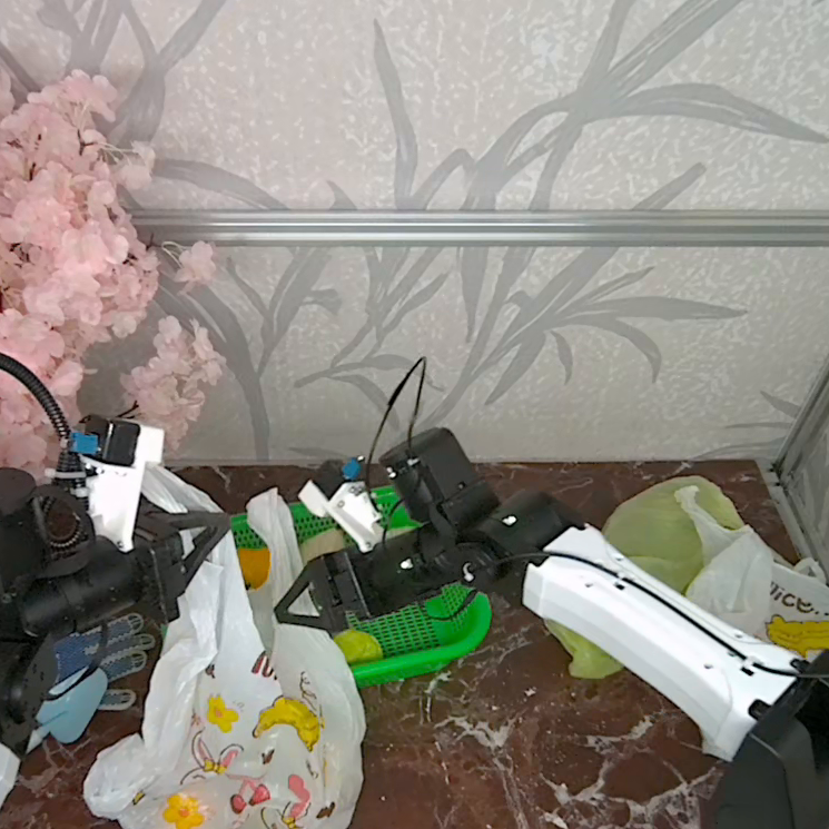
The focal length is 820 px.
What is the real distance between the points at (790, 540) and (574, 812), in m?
0.545
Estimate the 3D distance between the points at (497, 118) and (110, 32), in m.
0.410
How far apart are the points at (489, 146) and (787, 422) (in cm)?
62.9
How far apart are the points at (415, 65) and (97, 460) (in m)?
0.575
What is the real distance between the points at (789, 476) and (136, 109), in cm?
104.3
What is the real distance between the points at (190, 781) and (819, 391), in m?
0.990
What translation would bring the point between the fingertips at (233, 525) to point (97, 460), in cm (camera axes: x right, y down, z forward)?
-7.7, -4.4, -10.2
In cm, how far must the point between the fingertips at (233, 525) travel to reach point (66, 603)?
15.6
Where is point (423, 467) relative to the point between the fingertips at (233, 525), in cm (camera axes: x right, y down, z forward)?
15.3, -4.5, -1.9
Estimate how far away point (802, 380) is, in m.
1.164
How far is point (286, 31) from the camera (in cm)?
82.6
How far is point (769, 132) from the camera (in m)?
0.906
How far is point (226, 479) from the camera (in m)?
1.222
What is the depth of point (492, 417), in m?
1.215
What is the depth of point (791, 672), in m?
0.506
